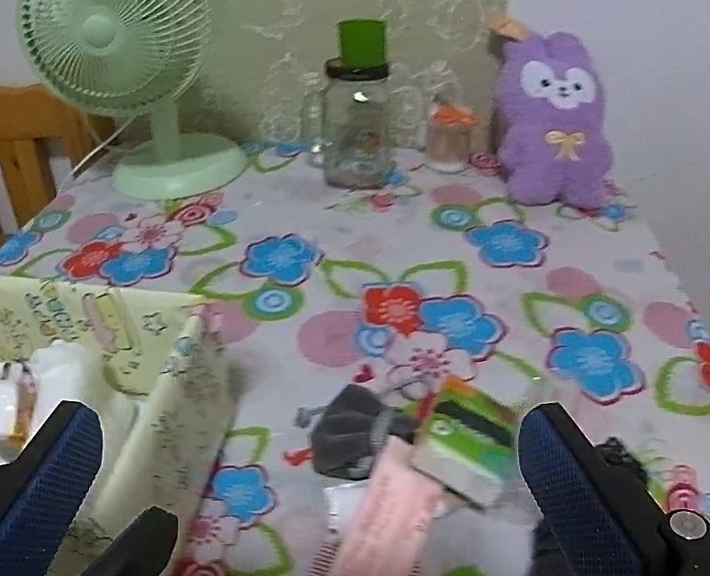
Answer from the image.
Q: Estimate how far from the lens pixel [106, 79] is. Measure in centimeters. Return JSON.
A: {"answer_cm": 48.2}
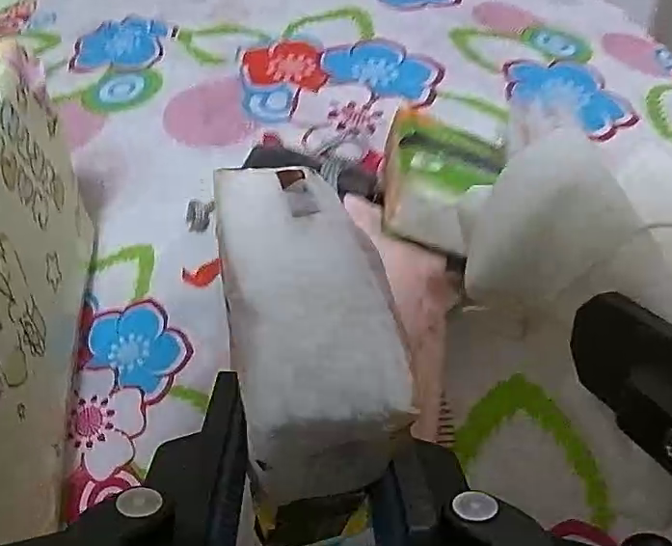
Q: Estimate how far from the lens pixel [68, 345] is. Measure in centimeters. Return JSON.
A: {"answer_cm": 18.5}
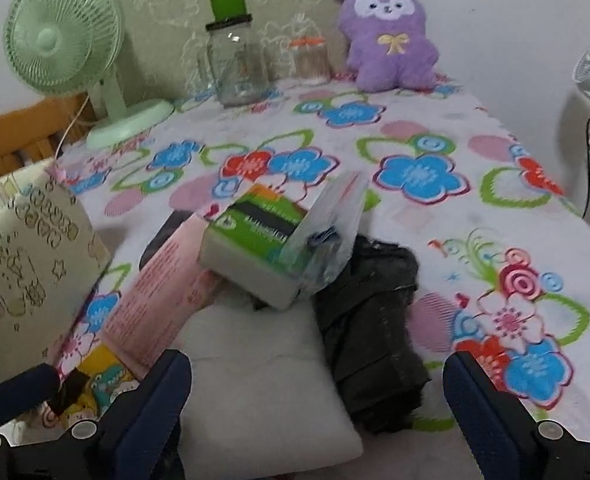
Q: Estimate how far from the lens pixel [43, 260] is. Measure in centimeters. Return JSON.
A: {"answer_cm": 19.4}
